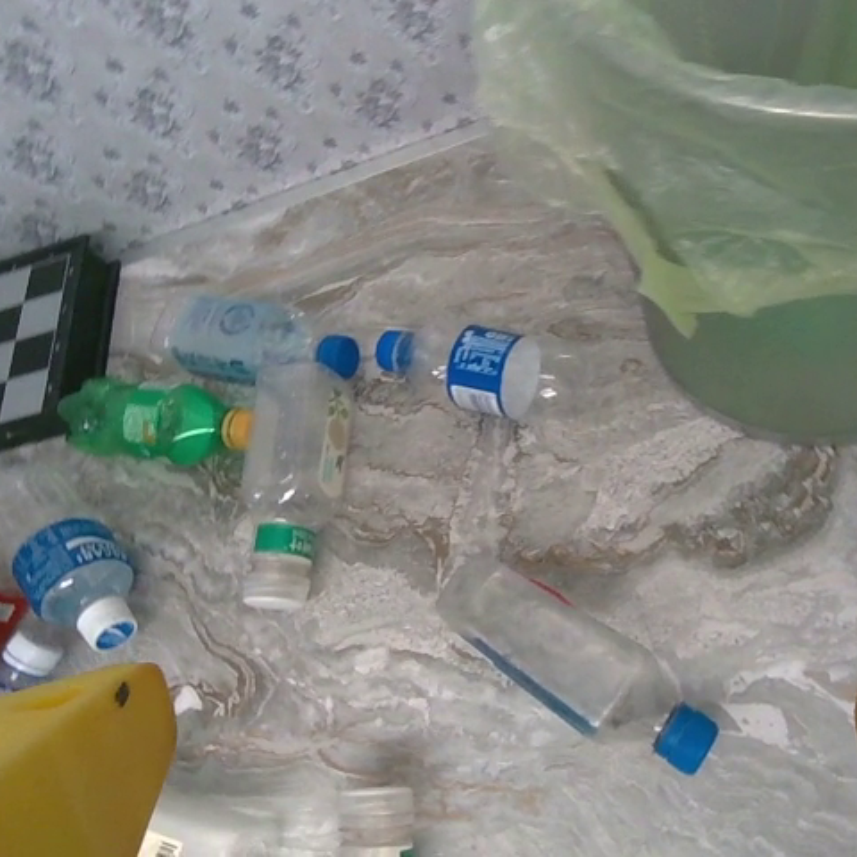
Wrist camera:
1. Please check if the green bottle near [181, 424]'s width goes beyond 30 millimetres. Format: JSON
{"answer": true}
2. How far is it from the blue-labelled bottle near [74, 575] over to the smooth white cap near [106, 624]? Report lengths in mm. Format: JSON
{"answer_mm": 40}
